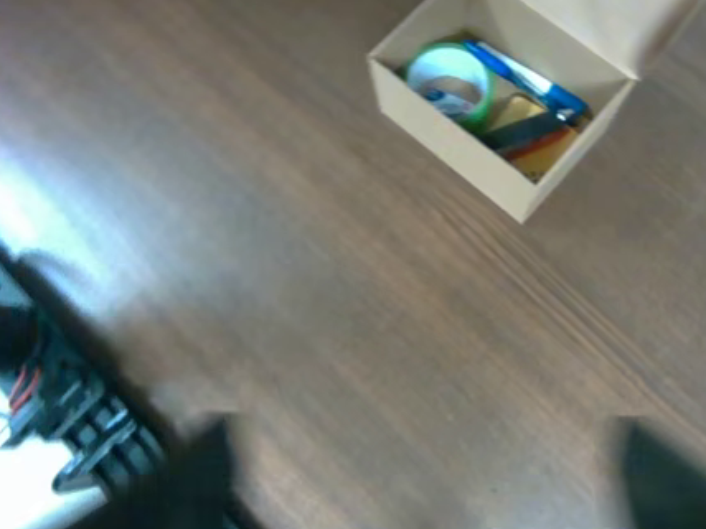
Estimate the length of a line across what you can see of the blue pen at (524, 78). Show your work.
Real size ≈ 13.2 cm
Opposite edges: (467, 40), (580, 115)
Size in pixels = √((580 - 467)² + (115 - 40)²) = 136 px
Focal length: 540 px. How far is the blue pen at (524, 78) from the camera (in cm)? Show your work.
Depth = focal length × real size / size in pixels = 540 × 13.2 / 136 = 52.4 cm
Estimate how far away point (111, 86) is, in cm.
58.7
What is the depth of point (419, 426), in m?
0.486
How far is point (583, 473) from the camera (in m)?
0.472
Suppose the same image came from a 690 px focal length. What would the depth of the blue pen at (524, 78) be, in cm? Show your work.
Depth = focal length × real size / size in pixels = 690 × 13.2 / 136 = 67.0 cm
